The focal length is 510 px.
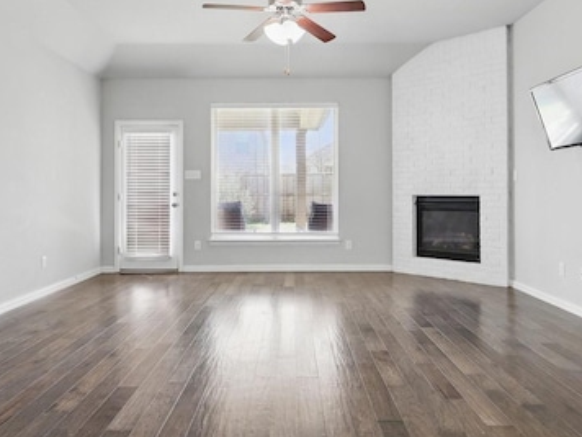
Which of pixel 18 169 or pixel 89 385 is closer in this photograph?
pixel 89 385

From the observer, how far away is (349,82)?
22.8 feet

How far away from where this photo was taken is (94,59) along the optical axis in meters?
6.23

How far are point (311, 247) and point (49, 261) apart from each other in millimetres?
3251

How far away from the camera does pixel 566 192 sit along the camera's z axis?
4575mm

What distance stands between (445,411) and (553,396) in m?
0.62

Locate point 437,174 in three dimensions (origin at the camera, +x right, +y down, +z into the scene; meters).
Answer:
(1.83, -0.56, 6.36)

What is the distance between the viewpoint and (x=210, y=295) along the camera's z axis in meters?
5.43

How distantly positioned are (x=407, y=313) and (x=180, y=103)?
169 inches

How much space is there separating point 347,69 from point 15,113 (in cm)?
400

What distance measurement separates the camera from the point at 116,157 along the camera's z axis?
6.98 meters

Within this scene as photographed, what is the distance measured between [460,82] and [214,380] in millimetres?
4716

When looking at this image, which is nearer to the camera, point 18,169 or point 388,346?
point 388,346

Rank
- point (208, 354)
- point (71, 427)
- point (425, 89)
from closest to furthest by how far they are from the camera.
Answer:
point (71, 427), point (208, 354), point (425, 89)

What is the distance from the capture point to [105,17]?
5.29 meters

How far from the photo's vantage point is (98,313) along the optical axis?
182 inches

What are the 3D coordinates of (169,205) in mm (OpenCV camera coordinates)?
(-1677, -193, 7061)

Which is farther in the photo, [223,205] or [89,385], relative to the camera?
[223,205]

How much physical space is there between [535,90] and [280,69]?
134 inches

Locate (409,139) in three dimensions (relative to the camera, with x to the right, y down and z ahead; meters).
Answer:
(1.56, -1.04, 6.65)

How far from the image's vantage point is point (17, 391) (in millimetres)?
2784

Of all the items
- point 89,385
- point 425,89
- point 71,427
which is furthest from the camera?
point 425,89

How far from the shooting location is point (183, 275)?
6.84 metres
